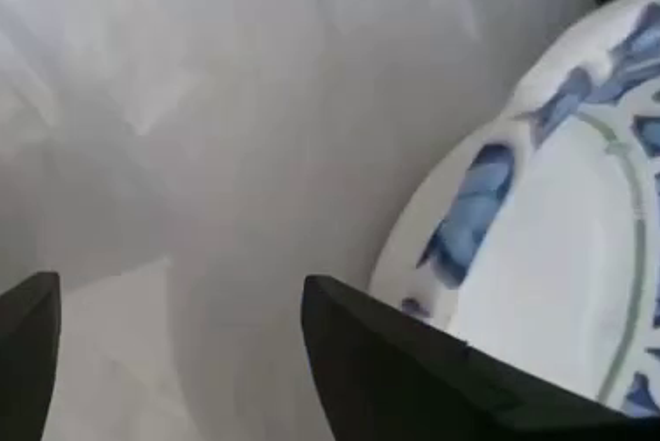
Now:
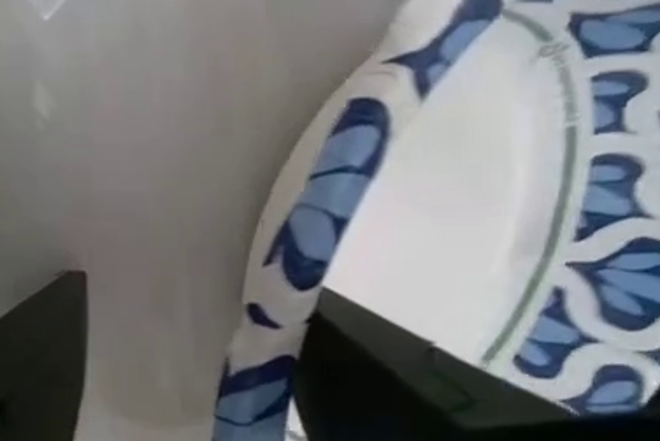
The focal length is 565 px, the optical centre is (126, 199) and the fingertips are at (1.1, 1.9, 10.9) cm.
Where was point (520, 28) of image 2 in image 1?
[590, 127]
